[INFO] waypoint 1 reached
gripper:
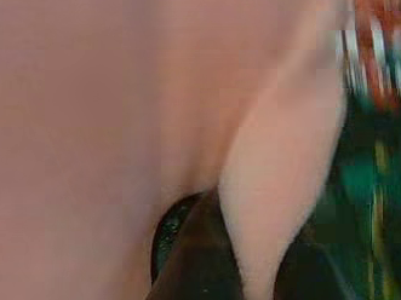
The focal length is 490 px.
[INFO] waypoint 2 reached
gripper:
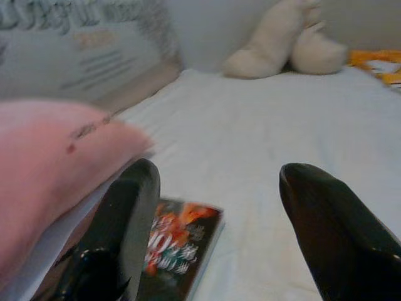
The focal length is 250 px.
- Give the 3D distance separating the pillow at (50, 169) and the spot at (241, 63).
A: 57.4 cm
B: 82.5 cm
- B: 82.5 cm
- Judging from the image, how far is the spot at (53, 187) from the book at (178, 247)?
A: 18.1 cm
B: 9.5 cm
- A: 18.1 cm
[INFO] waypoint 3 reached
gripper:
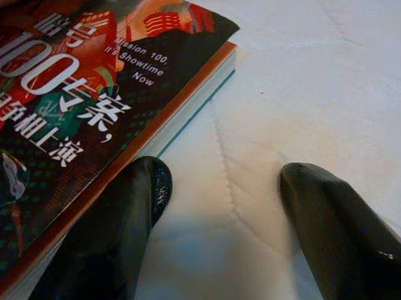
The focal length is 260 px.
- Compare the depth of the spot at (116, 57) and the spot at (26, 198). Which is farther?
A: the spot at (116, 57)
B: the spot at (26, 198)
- A: the spot at (116, 57)
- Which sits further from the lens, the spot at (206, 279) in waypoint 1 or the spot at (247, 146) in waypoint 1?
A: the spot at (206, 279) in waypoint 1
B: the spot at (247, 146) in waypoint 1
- B: the spot at (247, 146) in waypoint 1
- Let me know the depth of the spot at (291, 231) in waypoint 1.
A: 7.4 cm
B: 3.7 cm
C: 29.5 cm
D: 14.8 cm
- A: 7.4 cm
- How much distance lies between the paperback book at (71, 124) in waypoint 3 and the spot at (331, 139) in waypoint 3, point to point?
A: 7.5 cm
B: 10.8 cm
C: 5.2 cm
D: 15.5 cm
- B: 10.8 cm
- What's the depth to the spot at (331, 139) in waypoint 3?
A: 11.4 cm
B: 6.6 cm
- A: 11.4 cm
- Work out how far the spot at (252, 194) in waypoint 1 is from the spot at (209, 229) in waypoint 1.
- 1.0 cm.
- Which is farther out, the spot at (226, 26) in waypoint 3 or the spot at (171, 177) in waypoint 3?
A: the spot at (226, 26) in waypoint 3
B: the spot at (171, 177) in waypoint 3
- A: the spot at (226, 26) in waypoint 3
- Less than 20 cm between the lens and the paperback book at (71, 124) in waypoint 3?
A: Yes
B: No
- A: Yes
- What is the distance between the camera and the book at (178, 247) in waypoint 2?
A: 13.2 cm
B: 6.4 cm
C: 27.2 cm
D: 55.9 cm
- C: 27.2 cm
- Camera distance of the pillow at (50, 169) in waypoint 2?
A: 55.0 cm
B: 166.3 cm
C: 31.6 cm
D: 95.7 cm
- C: 31.6 cm
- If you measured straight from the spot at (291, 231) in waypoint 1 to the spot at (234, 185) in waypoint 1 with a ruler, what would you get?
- 1.3 cm.
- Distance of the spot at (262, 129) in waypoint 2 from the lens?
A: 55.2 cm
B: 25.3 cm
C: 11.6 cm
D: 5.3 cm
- A: 55.2 cm
